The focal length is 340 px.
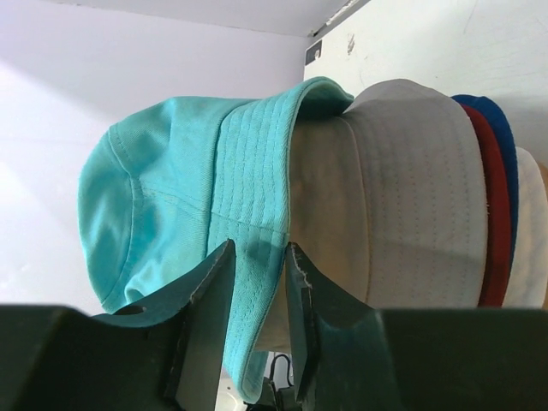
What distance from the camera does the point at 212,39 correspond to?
789mm

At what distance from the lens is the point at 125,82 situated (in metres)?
0.773

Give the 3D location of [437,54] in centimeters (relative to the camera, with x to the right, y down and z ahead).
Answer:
(17.2, -16.5, 35.1)

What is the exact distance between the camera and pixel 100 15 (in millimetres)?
731

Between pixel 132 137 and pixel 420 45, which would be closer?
pixel 132 137

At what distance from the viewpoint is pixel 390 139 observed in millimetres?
164

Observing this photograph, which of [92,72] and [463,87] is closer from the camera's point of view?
[463,87]

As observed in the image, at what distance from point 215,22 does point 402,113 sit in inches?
29.16

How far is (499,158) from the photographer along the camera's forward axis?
150mm

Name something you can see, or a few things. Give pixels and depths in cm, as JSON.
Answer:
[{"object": "grey hat", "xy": [411, 188], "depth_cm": 15.7}, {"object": "teal brim", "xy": [248, 171], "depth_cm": 14.7}]

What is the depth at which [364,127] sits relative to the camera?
0.171m

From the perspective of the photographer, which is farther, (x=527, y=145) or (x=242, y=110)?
(x=527, y=145)

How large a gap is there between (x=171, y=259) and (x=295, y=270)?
0.098m

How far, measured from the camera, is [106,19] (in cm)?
73.5

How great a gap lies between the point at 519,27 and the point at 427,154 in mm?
197

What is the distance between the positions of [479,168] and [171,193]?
15.4 cm

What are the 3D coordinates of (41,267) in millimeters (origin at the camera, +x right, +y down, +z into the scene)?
(-579, 142, 824)

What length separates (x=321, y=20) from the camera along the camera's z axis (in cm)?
71.7
